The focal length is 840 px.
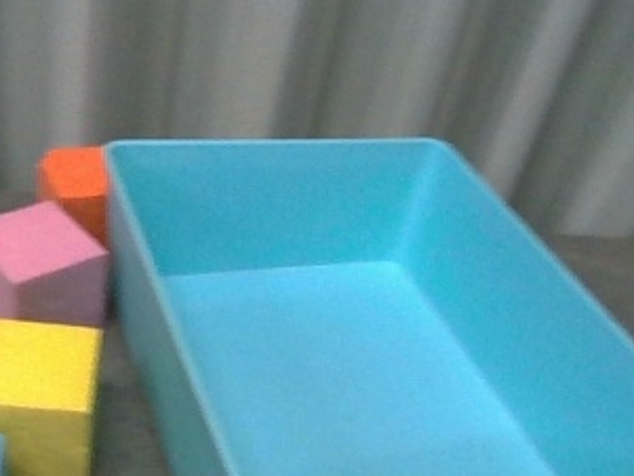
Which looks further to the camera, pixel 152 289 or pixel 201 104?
pixel 201 104

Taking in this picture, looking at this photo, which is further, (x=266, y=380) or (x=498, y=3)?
(x=498, y=3)

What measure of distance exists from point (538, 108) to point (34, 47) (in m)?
0.391

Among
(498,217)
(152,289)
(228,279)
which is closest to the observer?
(152,289)

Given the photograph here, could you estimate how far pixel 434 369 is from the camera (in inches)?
21.97

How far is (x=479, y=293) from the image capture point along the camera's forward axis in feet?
1.837

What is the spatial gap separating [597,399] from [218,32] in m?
0.375

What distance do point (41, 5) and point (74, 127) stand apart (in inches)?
3.48

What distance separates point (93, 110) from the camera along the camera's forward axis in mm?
628

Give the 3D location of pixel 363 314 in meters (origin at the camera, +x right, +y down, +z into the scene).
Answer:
(0.032, 0.055, 0.591)

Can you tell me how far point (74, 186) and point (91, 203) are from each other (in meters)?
0.017

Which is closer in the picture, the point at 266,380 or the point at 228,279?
the point at 266,380

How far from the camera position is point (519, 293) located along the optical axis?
52.3 centimetres

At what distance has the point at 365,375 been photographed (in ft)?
1.758

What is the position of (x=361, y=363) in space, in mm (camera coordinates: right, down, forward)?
(28, 82, 545)

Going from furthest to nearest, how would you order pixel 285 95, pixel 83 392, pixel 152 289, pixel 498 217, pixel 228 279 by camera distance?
pixel 285 95 → pixel 228 279 → pixel 498 217 → pixel 152 289 → pixel 83 392

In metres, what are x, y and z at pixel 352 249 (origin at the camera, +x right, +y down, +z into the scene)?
(0.026, 0.010, 0.631)

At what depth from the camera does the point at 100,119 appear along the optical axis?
2.087ft

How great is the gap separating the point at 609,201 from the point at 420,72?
8.49 inches

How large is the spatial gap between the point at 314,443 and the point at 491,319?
149mm

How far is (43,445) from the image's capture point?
386mm

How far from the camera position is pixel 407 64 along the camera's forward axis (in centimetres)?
65.9

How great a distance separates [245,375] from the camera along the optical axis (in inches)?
20.05
